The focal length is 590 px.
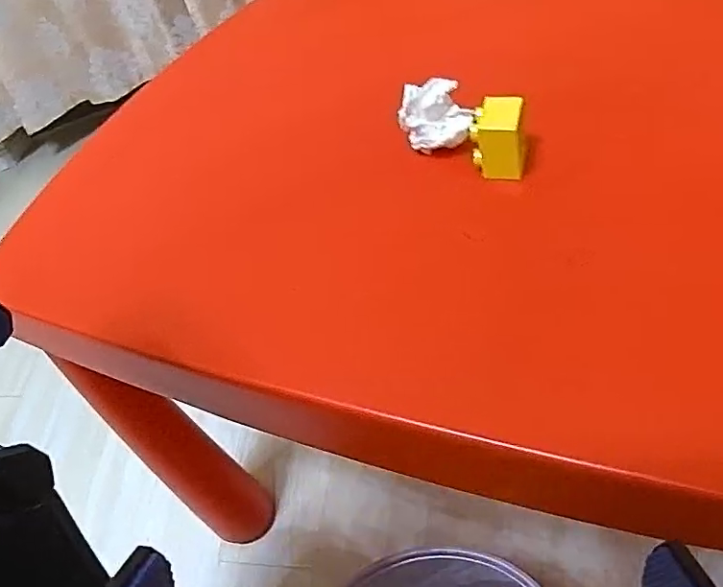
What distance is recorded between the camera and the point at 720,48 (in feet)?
1.148

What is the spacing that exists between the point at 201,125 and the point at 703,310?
35.6 cm

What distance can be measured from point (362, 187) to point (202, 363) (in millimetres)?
125

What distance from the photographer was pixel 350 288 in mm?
264

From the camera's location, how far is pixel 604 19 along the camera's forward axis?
0.402 metres

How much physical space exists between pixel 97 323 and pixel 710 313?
0.297m

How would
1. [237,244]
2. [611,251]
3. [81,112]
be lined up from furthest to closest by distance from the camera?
[81,112] > [237,244] > [611,251]

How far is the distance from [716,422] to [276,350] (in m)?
0.178

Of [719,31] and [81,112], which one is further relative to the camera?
[81,112]

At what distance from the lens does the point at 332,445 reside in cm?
24.9

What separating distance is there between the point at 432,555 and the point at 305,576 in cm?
27.8

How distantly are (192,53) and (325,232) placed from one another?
0.363 m

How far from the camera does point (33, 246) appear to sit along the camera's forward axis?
37.9 centimetres

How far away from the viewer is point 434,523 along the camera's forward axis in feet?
2.153

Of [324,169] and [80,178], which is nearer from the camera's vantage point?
[324,169]

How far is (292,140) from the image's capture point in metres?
0.365

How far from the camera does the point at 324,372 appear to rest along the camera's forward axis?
0.236 meters

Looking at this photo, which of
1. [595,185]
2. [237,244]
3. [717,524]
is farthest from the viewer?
[237,244]

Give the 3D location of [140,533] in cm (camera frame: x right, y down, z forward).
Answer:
(-31.8, 32.6, 74.2)

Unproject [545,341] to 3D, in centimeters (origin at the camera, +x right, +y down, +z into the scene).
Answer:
(7.1, 1.8, 21.9)

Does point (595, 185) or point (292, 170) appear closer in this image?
point (595, 185)

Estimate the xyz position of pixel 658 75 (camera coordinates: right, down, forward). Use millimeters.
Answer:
(188, -151, 335)

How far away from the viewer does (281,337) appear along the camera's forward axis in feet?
0.837
